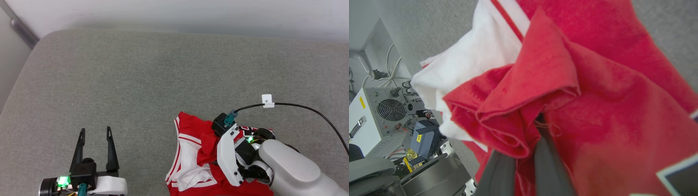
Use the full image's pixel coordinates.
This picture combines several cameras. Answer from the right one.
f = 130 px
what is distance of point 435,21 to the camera approximately 15.0 centimetres
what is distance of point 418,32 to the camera approximately 16.4 centimetres
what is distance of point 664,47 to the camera approximately 8.3 centimetres
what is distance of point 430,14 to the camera approximately 15.1 centimetres
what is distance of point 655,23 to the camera approximately 8.4 centimetres
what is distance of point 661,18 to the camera approximately 8.3 centimetres
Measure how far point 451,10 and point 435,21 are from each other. approximately 2.6 centimetres
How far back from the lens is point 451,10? approximately 14.0 centimetres
